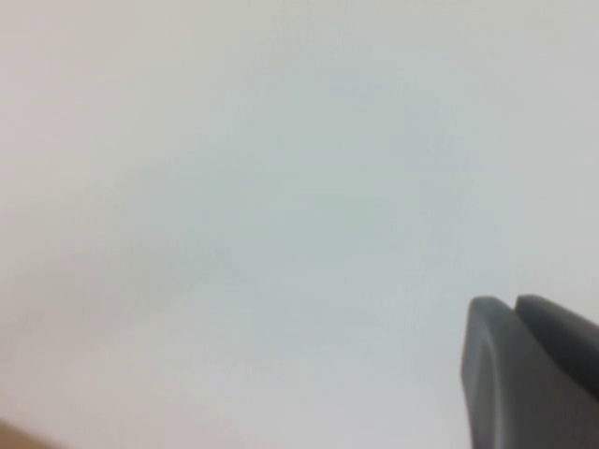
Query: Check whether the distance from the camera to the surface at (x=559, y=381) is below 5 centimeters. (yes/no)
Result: no
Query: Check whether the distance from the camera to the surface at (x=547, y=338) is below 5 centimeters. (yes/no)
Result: no
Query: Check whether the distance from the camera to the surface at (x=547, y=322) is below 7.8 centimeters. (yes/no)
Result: no
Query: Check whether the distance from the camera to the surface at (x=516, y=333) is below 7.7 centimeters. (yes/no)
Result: no
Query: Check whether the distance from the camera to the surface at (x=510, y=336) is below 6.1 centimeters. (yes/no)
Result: no
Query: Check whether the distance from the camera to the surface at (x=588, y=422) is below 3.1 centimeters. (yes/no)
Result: no
